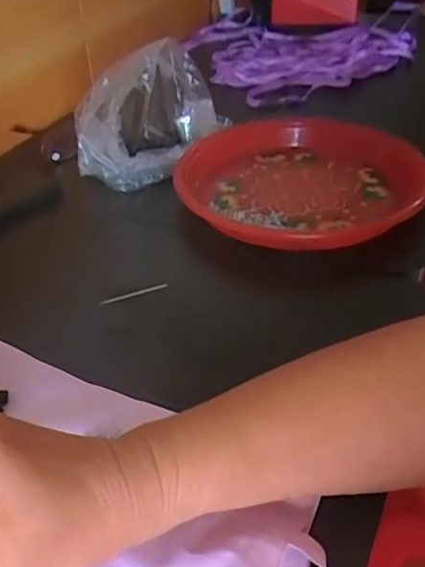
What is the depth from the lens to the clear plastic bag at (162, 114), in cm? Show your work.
Opposite edges: (77, 164), (206, 83)
Real size across the view ≈ 15.8 cm
Size in pixels = √((206 - 77)² + (164 - 83)²) = 152 px
Focal length ≈ 570 px
Distance from the camera = focal length × real size / size in pixels = 570 × 15.8 / 152 = 59.2 cm
